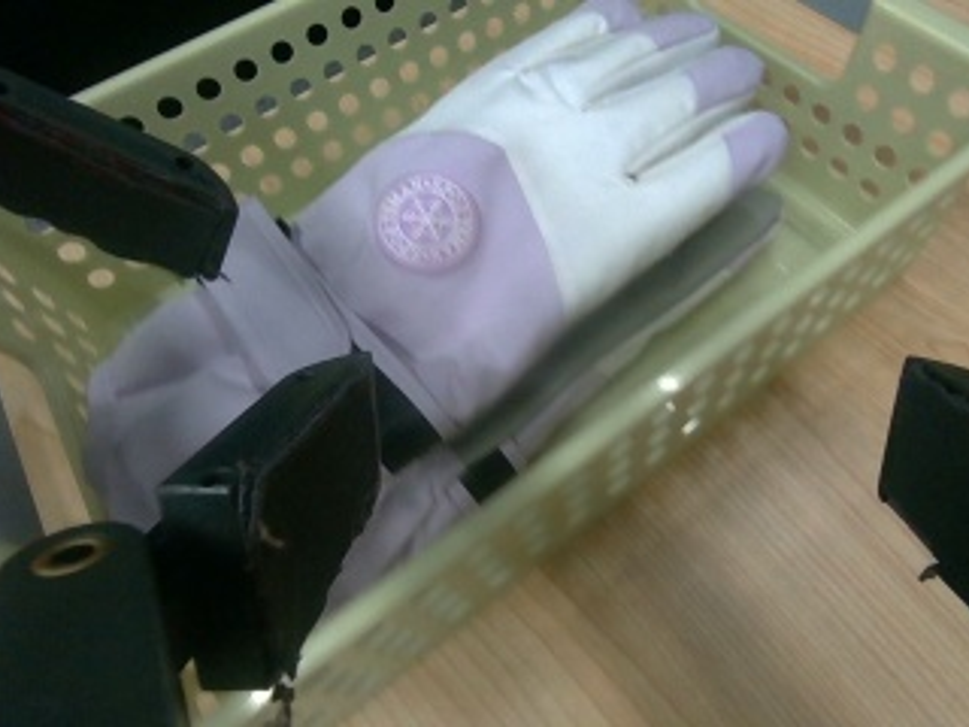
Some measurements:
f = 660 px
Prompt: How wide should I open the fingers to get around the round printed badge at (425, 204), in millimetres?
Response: 28mm.

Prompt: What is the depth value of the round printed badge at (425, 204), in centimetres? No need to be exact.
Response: 19cm.

